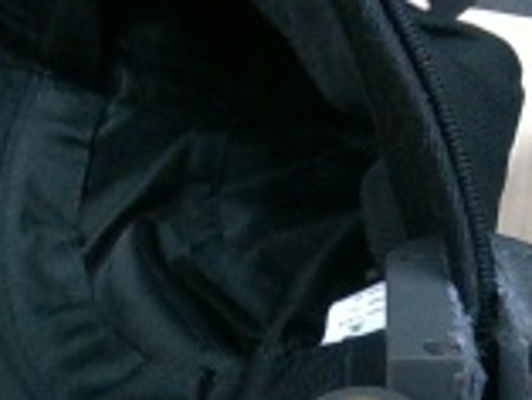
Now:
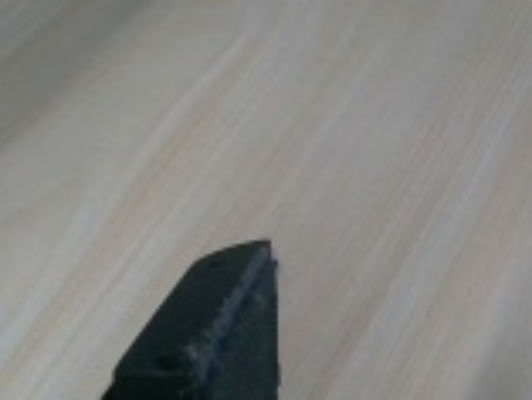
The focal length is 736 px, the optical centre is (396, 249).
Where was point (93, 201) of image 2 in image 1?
out of view
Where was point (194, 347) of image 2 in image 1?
on the gripper
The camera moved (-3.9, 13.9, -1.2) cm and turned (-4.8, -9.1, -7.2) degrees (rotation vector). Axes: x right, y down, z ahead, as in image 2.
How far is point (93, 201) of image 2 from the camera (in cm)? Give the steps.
In image 1: out of view, so can't triangulate
Depth by eye ≈ 19.0 cm
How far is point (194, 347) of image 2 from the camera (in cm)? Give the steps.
In image 1: it moves with the camera, so can't triangulate
Depth by eye ≈ 7.5 cm
